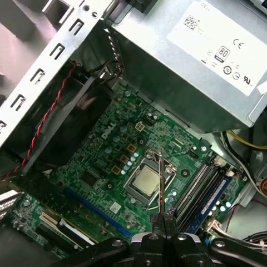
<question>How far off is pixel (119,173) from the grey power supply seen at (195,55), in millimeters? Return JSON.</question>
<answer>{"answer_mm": 192}</answer>
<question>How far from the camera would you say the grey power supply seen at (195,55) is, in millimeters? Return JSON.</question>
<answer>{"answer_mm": 167}</answer>
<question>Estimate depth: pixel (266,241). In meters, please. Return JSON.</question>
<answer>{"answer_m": 0.245}</answer>
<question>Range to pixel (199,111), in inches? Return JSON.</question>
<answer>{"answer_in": 8.5}</answer>
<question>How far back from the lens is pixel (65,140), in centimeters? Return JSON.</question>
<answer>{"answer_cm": 20.8}</answer>
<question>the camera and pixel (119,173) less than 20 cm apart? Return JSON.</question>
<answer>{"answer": false}</answer>
